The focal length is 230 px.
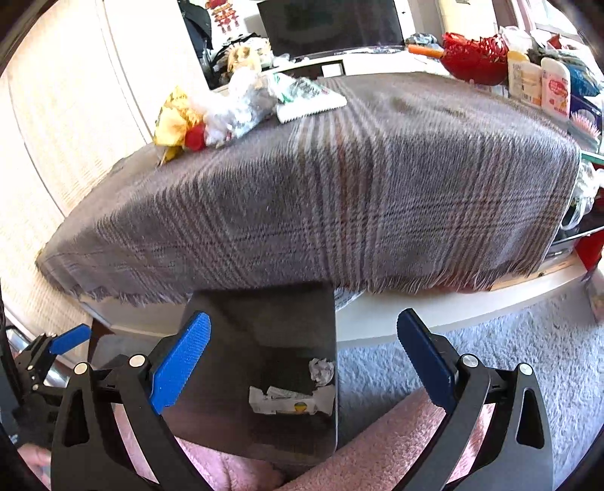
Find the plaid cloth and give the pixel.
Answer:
(340, 189)

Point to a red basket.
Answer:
(476, 57)

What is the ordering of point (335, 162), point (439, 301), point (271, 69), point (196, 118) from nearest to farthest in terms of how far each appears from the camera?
point (335, 162) < point (196, 118) < point (439, 301) < point (271, 69)

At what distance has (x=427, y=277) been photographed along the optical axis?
0.720 ft

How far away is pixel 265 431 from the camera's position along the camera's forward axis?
0.157 meters

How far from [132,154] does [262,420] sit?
0.794 meters

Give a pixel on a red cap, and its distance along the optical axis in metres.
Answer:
(195, 139), 0.207 metres

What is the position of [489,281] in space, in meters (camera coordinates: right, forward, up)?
(0.221, 0.206, -0.039)

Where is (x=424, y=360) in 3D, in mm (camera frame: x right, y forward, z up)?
(49, 75, -44)

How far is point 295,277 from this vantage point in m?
0.236

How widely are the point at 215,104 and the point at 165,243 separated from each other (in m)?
0.143

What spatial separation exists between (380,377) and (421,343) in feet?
1.147

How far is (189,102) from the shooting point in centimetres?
17.9

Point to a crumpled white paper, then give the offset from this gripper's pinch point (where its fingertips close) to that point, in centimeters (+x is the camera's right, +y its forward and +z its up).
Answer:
[322,371], offset (1.7, 5.8, -7.3)

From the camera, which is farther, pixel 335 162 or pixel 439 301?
pixel 439 301

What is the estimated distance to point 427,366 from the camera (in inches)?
2.86

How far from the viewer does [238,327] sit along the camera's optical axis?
239mm

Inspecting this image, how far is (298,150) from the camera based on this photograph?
5.48 inches

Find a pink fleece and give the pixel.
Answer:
[378, 453]

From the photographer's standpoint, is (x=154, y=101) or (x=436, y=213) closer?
(x=436, y=213)

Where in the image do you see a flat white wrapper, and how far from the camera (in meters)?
(291,402), 0.172 meters

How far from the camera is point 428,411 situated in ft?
0.668

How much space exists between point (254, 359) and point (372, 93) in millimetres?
331
